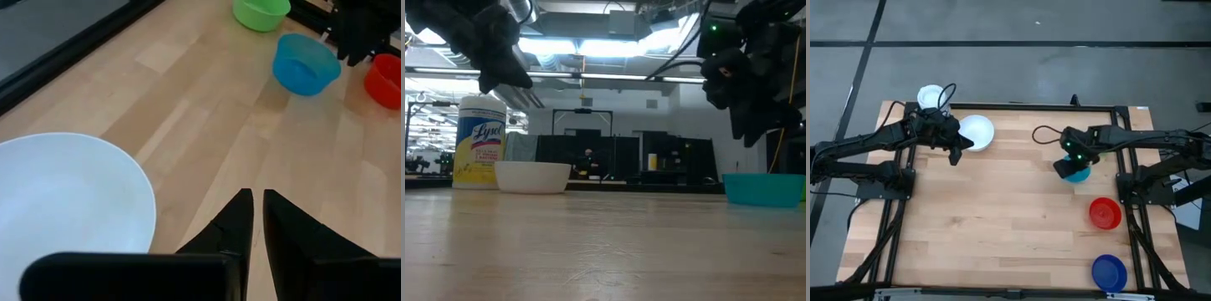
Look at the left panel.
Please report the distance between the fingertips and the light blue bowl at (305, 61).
41.9 cm
